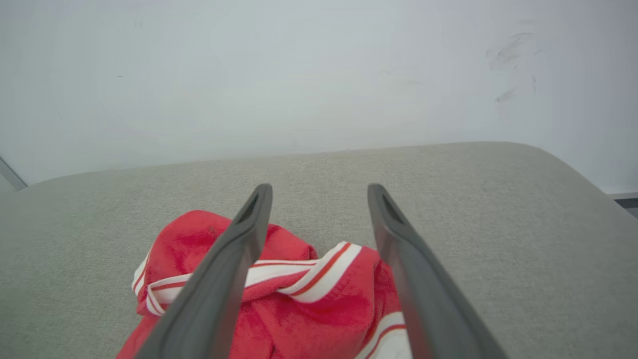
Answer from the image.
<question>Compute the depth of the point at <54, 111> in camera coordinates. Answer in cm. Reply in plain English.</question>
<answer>From the lens, the point at <54, 111> is about 60.9 centimeters away.</answer>
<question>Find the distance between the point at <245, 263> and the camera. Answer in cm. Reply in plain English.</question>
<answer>The range from the camera to the point at <245, 263> is 7.9 centimeters.</answer>
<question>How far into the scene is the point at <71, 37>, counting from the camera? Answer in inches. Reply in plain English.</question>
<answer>The point at <71, 37> lies at roughly 19.7 inches from the camera.</answer>
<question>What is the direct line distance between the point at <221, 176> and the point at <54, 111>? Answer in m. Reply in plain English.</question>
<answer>The real-world distance between the point at <221, 176> and the point at <54, 111> is approximately 0.597 meters.</answer>
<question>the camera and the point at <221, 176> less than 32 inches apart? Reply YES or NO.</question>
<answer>YES</answer>
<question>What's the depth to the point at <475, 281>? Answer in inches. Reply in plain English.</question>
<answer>The distance from the camera to the point at <475, 281> is 8.4 inches.</answer>
